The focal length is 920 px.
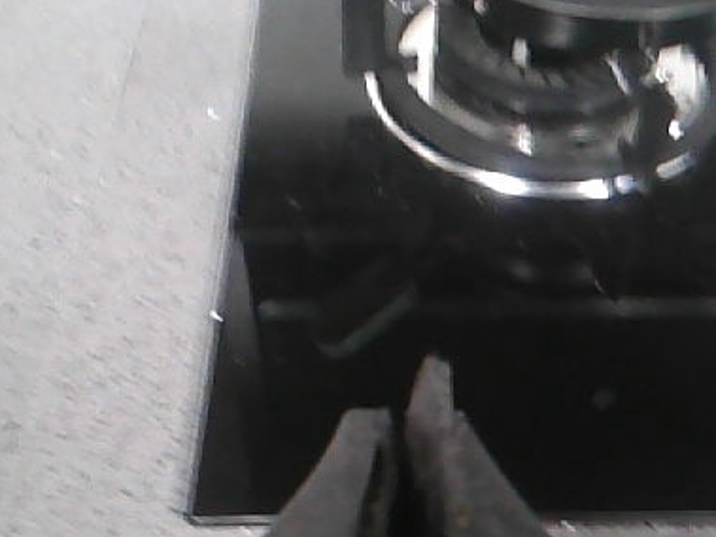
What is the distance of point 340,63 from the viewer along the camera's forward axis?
1.589ft

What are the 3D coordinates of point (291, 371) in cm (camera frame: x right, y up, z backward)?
(-2.5, -3.9, -35.1)

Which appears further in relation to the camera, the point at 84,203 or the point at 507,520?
the point at 84,203

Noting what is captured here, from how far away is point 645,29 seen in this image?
1.170 ft

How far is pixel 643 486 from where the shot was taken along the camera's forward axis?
31.5 cm

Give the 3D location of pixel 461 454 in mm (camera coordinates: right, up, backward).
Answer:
(12, -22, -107)

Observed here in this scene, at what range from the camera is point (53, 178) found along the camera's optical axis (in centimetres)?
43.1

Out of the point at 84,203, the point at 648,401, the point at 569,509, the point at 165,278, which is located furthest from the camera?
the point at 84,203

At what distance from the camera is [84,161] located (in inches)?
17.27

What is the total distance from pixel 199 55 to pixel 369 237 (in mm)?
163

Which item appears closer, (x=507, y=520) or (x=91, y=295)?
(x=507, y=520)

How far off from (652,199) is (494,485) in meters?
0.337

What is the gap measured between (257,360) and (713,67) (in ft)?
0.911

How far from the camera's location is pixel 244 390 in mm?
347

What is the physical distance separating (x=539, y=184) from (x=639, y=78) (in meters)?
0.063

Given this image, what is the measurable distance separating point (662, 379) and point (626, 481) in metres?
0.048

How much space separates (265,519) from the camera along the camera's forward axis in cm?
31.2

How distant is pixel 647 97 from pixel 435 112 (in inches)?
3.92

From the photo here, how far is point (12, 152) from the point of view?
44.3 centimetres

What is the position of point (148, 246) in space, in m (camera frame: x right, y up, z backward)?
(-0.089, 0.009, -0.402)

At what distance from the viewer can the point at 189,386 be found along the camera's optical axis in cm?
35.2

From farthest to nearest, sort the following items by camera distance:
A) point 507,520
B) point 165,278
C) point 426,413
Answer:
point 165,278 → point 426,413 → point 507,520
